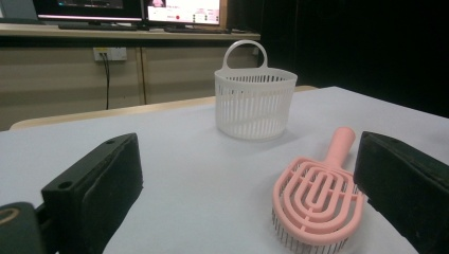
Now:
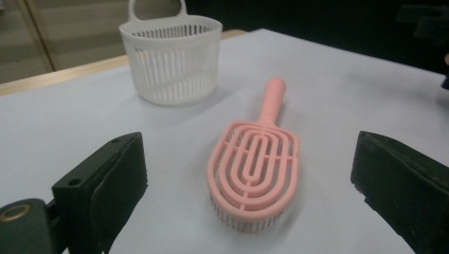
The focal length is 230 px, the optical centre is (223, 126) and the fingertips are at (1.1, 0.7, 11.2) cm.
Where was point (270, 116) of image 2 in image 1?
[336, 159]
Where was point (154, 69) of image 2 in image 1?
[235, 106]
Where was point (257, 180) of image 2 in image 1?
[320, 208]
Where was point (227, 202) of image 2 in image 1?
[288, 220]
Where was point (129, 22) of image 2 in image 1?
[222, 69]
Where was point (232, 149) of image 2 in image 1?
[297, 179]
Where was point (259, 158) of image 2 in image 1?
[322, 190]
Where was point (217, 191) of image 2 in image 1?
[281, 209]
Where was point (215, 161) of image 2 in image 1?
[281, 184]
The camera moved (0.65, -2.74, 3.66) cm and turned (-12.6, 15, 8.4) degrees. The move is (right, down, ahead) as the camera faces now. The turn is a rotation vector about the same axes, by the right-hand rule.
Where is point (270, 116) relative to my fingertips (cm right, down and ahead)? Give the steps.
In image 1: (336, 159)
Lens distortion: small
Without the rotation = (336, 159) rotated by (12.6, -15, -8.4) degrees = (268, 96)
Parallax in y = 96 − 116 = -20 px
Pixels from centre = 96 − 126 = -30 px
Depth = (focal length × move down − pixels from centre × move ahead) ÷ parallax = (230 × (-2.74) − (-30) × 3.66) ÷ (-20) = (-630.2 − (-109.8)) ÷ (-20) = -520.4 ÷ (-20) = 26.0 cm
Right of the camera = (x − centre x) × depth ÷ focal length = (270 − 223) × 26.0 ÷ 230 = 5.3 cm
Down from the camera = (y − centre y) × depth ÷ focal length = (116 − 126) × 26.0 ÷ 230 = -1.1 cm
Offset = (right, down, depth) − fingertips = (5.3, -1.1, 26.0) − (1.1, 0.7, 11.2) = (4.2, -1.8, 14.8) cm
If I closed now, would that point be between the fingertips? no
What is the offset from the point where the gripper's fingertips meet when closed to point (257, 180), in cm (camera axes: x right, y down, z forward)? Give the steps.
In image 1: (320, 208)
Lens distortion: small
Without the rotation = (320, 208) rotated by (12.6, -15, -8.4) degrees = (258, 141)
Parallax in y = 141 − 180 = -39 px
Pixels from centre = 141 − 126 = 15 px
Depth = (focal length × move down − pixels from centre × move ahead) ÷ parallax = (230 × (-2.74) − 15 × 3.66) ÷ (-39) = (-630.2 − 54.9) ÷ (-39) = -685.1 ÷ (-39) = 17.6 cm
Right of the camera = (x − centre x) × depth ÷ focal length = (257 − 223) × 17.6 ÷ 230 = 2.6 cm
Down from the camera = (y − centre y) × depth ÷ focal length = (180 − 126) × 17.6 ÷ 230 = 4.1 cm
Offset = (right, down, depth) − fingertips = (2.6, 4.1, 17.6) − (1.1, 0.7, 11.2) = (1.5, 3.4, 6.4) cm
If I closed now, would that point be between the fingertips? no
